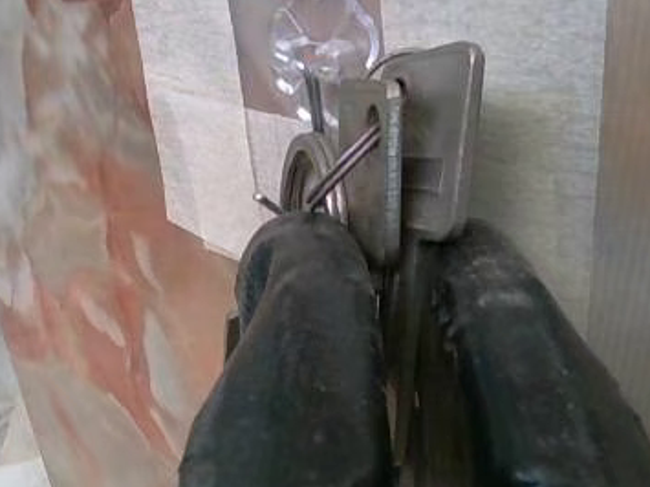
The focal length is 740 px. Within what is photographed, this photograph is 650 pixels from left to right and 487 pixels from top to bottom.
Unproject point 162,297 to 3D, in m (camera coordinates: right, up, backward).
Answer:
(-0.043, -0.014, -0.199)

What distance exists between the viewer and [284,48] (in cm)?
12.8

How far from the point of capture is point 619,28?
0.085 meters

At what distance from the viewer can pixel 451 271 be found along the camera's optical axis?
0.321ft

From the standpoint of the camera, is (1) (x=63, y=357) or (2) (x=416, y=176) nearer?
(2) (x=416, y=176)

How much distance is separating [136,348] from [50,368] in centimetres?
8.6

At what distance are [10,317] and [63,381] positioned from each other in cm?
4.2

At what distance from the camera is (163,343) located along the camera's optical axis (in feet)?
0.686

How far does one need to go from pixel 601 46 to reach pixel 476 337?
38 mm

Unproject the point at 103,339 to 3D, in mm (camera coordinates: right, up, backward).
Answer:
(-71, -31, -240)

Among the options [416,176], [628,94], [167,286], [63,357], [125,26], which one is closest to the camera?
[628,94]

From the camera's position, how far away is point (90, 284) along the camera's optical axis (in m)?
0.232

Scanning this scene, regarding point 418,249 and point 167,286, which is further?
point 167,286

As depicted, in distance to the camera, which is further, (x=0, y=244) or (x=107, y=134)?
(x=0, y=244)

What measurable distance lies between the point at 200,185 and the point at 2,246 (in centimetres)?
15.0

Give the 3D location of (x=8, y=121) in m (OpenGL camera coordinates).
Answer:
(-0.098, 0.038, -0.237)

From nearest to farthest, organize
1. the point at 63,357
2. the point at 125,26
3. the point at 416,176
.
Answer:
the point at 416,176 < the point at 125,26 < the point at 63,357

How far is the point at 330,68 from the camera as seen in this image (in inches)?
4.73

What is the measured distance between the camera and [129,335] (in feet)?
0.736

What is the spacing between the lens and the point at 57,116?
0.208m

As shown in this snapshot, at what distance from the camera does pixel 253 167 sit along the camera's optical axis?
0.484 feet

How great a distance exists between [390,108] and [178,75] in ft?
0.206

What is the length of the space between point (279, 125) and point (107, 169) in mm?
77
